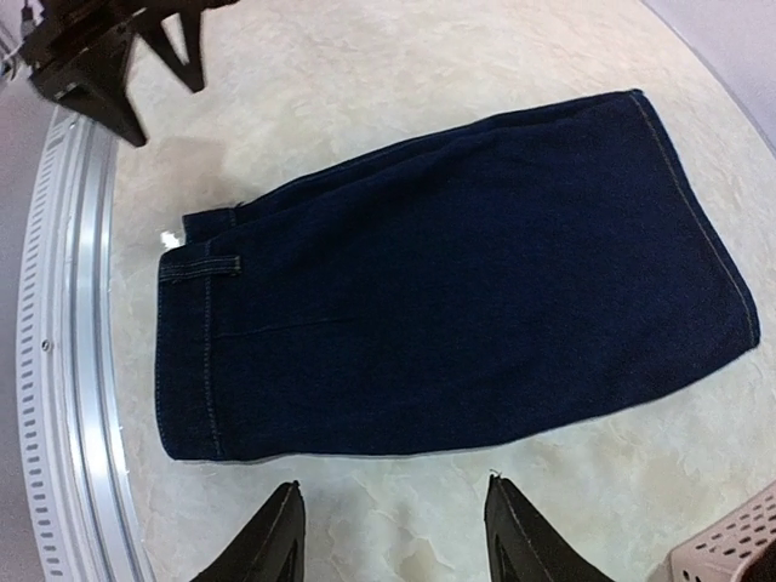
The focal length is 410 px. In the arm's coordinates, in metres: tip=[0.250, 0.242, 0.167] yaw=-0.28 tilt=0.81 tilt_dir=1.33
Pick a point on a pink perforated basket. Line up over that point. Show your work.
Pink perforated basket: pixel (691, 563)
Going straight down, the gripper lands at: (407, 468)
Offset right in the image ≈ 0.182 m
Offset up in the image ≈ -0.089 m
Image right, in the arm's axes = (cos(yaw), sin(yaw)) = (cos(-0.28), sin(-0.28)) = (0.961, -0.276)
Image up, in the arm's axes = (-sin(yaw), cos(yaw)) = (0.276, 0.961)
Move = offset right × image right + offset up × image up = 0.182 × (0.961, -0.276) + (-0.089) × (0.276, 0.961) = (0.150, -0.136) m
Target = tip + move = (0.250, 0.242) + (0.150, -0.136) = (0.400, 0.106) m
Distance to move = √(0.150² + (-0.136)²) = 0.202 m
Already lined up (within 0.02 m)? 0.202 ≥ 0.02, so no
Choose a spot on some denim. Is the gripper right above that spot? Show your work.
Denim: pixel (505, 278)
Going straight down, the gripper lands at: (407, 468)
Offset right in the image ≈ 0.068 m
Offset up in the image ≈ 0.117 m
Image right, in the arm's axes = (cos(yaw), sin(yaw)) = (cos(-0.28), sin(-0.28)) = (0.961, -0.276)
Image up, in the arm's axes = (-sin(yaw), cos(yaw)) = (0.276, 0.961)
Move = offset right × image right + offset up × image up = 0.068 × (0.961, -0.276) + 0.117 × (0.276, 0.961) = (0.098, 0.094) m
Target = tip + move = (0.250, 0.242) + (0.098, 0.094) = (0.348, 0.336) m
Distance to move = √(0.098² + 0.094²) = 0.136 m
Lined up (within 0.02 m)? 0.136 ≥ 0.02, so no
